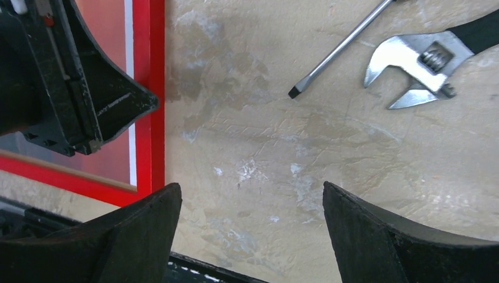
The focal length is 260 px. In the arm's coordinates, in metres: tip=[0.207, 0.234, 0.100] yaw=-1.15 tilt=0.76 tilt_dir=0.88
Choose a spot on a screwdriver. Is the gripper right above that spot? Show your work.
Screwdriver: pixel (300, 86)
Going straight down, the gripper lands at: (288, 161)
Offset right in the picture: about 0.011 m
Offset up in the picture: about 0.063 m
Picture right, in the arm's axes = (cos(yaw), sin(yaw)) = (cos(-1.15), sin(-1.15)) = (0.408, -0.913)
Picture up, in the arm's axes = (-sin(yaw), cos(yaw)) = (0.913, 0.408)
Move = offset right * picture right + offset up * picture up = 0.011 * (0.408, -0.913) + 0.063 * (0.913, 0.408) = (0.062, 0.016) m
Target = tip + move = (0.207, 0.234) + (0.062, 0.016) = (0.269, 0.250) m
Distance to move = sqrt(0.062^2 + 0.016^2) = 0.064 m
Lined up (within 0.02 m)? 0.064 >= 0.02, so no
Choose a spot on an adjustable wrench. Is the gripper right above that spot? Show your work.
Adjustable wrench: pixel (428, 54)
Going straight down, the gripper lands at: (288, 161)
Offset right in the picture: about 0.096 m
Offset up in the picture: about 0.082 m
Picture right, in the arm's axes = (cos(yaw), sin(yaw)) = (cos(-1.15), sin(-1.15)) = (0.408, -0.913)
Picture up, in the arm's axes = (-sin(yaw), cos(yaw)) = (0.913, 0.408)
Move = offset right * picture right + offset up * picture up = 0.096 * (0.408, -0.913) + 0.082 * (0.913, 0.408) = (0.114, -0.054) m
Target = tip + move = (0.207, 0.234) + (0.114, -0.054) = (0.321, 0.180) m
Distance to move = sqrt(0.114^2 + (-0.054)^2) = 0.126 m
Lined up (within 0.02 m)? 0.126 >= 0.02, so no
